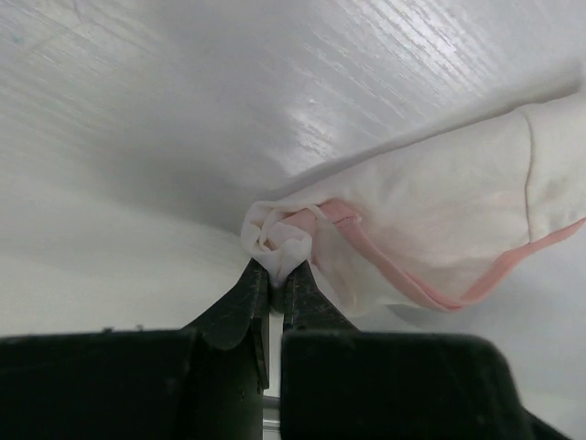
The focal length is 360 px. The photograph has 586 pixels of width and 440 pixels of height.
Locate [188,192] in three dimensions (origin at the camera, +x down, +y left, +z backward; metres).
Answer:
(-0.012, 0.041, -0.138)

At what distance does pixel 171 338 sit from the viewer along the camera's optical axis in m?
0.034

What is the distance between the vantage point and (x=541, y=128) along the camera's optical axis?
13.8cm

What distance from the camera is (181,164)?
130 mm

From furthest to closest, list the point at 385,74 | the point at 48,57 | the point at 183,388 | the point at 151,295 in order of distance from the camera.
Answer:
1. the point at 151,295
2. the point at 385,74
3. the point at 48,57
4. the point at 183,388

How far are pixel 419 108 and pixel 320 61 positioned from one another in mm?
42

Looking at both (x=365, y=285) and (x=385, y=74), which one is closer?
(x=385, y=74)

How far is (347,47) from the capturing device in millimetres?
113

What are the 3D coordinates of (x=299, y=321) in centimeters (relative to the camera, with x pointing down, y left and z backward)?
(2.2, -0.1, -8.1)

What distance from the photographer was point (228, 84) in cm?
11.4

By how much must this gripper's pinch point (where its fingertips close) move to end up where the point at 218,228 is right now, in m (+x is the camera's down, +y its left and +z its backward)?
(-0.015, 0.027, -0.003)

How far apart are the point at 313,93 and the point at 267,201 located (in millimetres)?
47

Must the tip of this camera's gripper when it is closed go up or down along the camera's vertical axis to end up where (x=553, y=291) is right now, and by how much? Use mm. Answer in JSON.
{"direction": "down", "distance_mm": 28}

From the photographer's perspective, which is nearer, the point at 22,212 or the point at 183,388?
the point at 183,388

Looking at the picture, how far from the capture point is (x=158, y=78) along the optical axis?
109 millimetres

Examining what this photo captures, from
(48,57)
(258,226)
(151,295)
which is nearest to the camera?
(48,57)

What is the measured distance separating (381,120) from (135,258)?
0.381 ft

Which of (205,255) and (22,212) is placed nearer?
(22,212)

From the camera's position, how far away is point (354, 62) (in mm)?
116

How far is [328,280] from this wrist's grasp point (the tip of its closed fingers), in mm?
32

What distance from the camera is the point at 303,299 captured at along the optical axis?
9.6 centimetres

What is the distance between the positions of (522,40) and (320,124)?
0.074 m

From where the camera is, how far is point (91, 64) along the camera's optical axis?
0.103 m

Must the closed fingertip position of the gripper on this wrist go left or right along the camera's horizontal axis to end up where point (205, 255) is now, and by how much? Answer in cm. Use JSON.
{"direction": "left", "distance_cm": 3.5}

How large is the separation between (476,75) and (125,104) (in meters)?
0.120

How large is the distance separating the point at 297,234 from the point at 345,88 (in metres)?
0.057

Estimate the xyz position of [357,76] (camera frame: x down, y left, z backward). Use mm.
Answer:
(-50, -21, -120)
